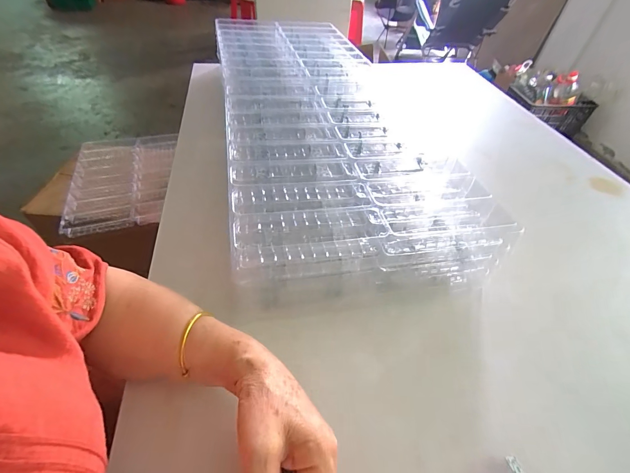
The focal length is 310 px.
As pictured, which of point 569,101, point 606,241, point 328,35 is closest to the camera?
point 606,241

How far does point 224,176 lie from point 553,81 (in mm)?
2166

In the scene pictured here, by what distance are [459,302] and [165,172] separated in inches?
35.58

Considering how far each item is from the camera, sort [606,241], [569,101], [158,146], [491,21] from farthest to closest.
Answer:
[491,21], [569,101], [158,146], [606,241]

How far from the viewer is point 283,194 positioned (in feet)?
1.359

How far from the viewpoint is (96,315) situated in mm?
287

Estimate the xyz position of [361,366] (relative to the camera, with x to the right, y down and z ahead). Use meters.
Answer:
(0.053, 0.147, 0.352)

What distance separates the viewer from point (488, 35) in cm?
208.6

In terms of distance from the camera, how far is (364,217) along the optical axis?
0.388 meters

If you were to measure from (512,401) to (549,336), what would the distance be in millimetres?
106

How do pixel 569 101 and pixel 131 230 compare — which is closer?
pixel 131 230

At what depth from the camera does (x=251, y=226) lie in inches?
14.57

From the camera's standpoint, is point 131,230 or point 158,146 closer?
point 131,230

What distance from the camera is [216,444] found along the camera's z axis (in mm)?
312

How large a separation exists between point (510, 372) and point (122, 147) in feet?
3.876

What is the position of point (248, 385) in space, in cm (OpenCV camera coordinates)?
(-5.4, 12.0, 25.0)

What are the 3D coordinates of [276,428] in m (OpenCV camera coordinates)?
(-0.028, 0.137, 0.222)

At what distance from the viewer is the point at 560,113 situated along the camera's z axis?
6.132ft

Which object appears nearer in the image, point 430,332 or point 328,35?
point 430,332

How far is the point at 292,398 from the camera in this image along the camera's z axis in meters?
0.244

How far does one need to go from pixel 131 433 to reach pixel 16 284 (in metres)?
0.198

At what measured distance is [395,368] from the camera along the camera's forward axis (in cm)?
35.2

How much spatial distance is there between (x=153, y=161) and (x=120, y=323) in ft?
2.749
